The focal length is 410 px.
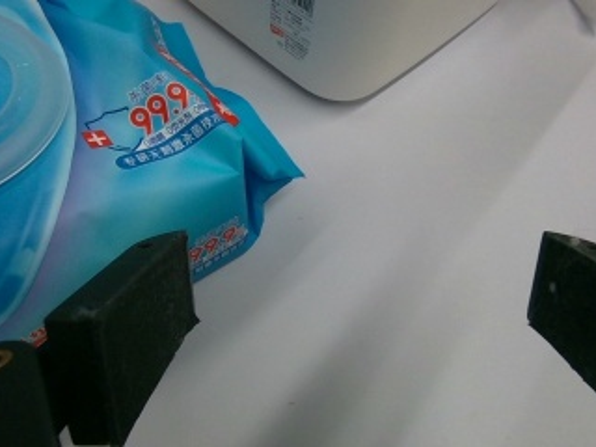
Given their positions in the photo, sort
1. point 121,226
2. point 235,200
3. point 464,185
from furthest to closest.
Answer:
point 464,185 > point 235,200 > point 121,226

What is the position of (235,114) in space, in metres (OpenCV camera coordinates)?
(-0.024, -0.043, 0.161)

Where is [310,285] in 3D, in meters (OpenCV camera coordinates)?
(0.006, 0.028, 0.182)

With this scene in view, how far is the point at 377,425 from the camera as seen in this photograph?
15.6cm

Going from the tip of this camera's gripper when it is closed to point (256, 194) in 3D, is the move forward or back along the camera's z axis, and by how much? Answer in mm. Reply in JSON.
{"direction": "forward", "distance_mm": 57}

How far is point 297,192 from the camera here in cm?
20.6

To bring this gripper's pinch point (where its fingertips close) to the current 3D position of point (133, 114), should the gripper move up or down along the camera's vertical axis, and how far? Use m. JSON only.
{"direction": "up", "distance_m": 0.042}

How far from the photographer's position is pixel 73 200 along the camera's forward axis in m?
0.116

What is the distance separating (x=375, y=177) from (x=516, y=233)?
8.2 centimetres

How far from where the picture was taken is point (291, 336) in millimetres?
170

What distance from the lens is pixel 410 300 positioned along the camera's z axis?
0.184 meters

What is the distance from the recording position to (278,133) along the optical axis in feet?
0.734

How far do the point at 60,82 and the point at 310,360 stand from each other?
0.132m

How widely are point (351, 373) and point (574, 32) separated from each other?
1.115ft

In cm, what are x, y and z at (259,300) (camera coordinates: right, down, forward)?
(-1.6, 3.3, 17.6)

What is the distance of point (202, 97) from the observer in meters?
0.139

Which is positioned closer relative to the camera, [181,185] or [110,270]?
[110,270]

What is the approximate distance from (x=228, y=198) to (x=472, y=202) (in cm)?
14.2

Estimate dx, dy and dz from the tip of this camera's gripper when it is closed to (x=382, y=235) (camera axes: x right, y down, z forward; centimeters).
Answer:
(2.5, -0.2, 8.7)

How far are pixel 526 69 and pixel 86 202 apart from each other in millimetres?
301

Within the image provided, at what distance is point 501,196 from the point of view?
0.728 ft

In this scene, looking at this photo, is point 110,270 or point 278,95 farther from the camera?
point 278,95

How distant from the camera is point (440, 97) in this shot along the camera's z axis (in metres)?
0.256

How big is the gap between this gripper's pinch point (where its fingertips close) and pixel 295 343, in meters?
0.073

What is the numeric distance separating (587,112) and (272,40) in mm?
224

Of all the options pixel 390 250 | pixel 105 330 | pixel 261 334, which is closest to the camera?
pixel 105 330

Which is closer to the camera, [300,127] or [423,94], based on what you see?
[300,127]
